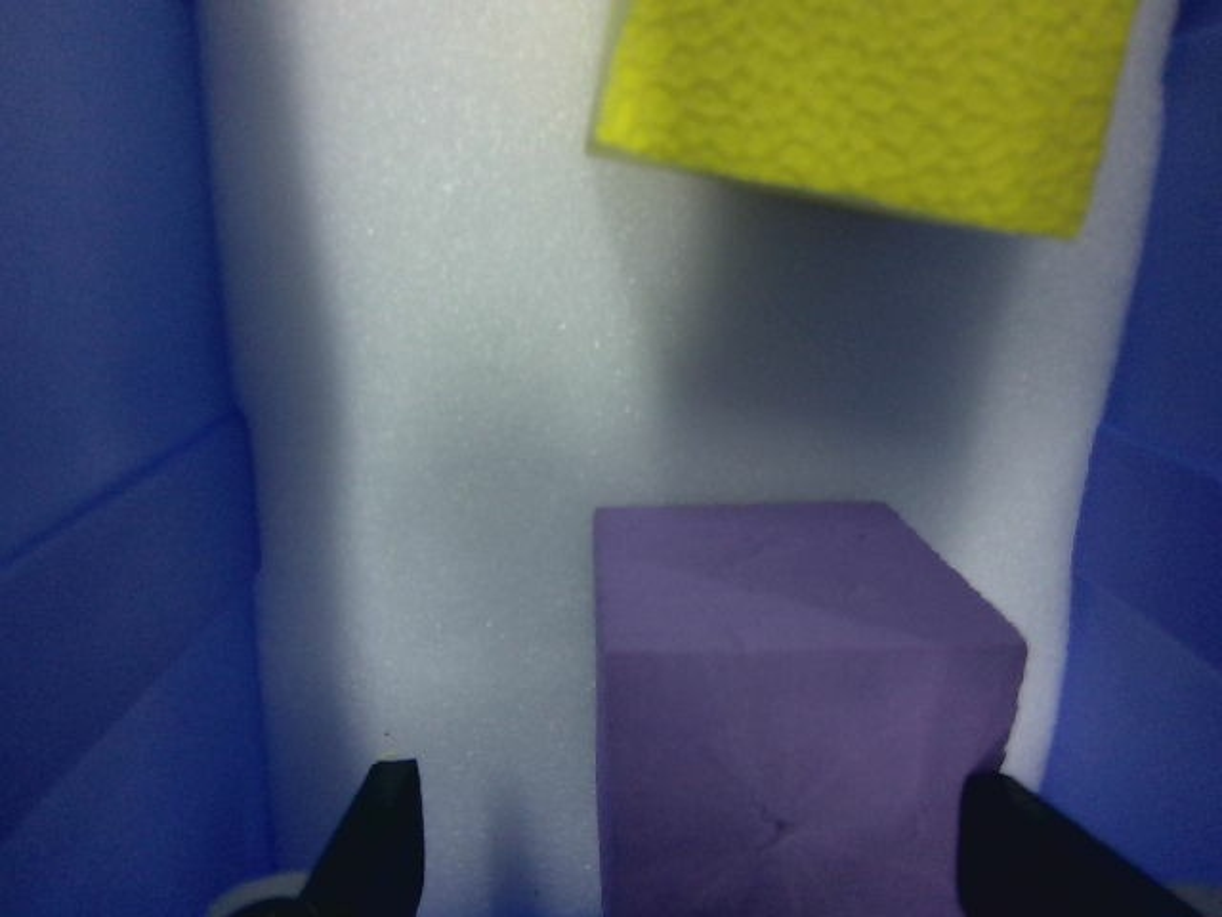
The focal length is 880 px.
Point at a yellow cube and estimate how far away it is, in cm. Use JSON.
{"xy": [860, 106], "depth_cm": 9.9}
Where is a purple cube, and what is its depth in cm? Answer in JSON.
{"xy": [795, 707], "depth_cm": 12.3}
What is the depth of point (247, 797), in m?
0.181
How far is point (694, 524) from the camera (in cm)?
16.8
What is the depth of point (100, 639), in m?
0.126
